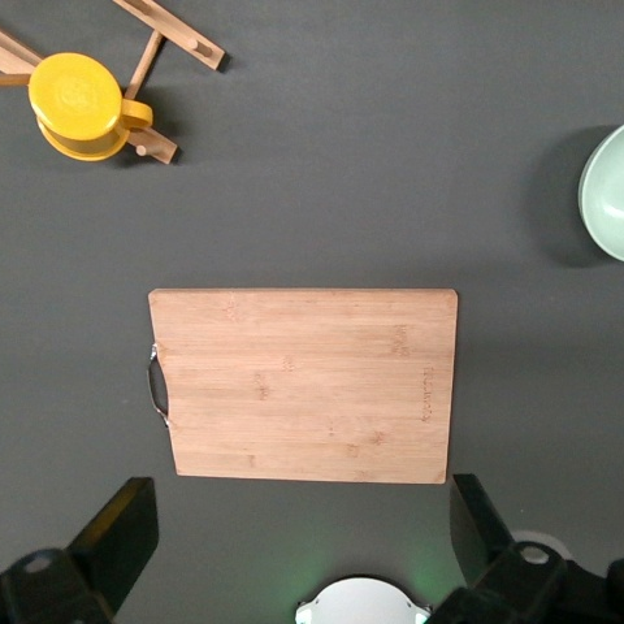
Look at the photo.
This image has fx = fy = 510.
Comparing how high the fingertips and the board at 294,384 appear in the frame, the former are lower.
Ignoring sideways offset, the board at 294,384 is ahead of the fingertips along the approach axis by 40.2 cm.
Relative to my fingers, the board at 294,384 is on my left.
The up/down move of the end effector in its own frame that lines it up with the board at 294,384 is 4.8 cm down.
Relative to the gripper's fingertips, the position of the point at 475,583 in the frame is lower.
